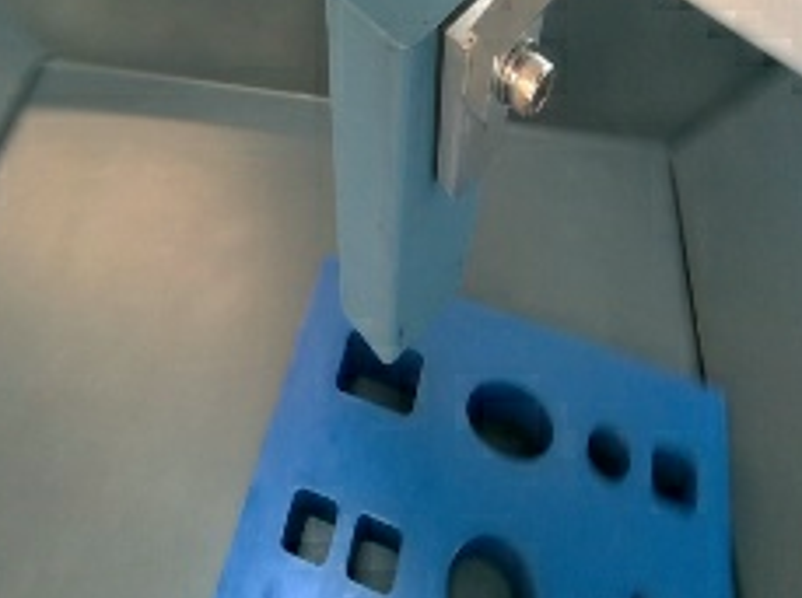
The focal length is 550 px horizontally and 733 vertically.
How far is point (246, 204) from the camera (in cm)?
40.1
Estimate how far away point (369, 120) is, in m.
0.130
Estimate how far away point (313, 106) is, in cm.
44.3
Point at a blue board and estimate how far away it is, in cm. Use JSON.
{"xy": [593, 480], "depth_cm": 27.3}
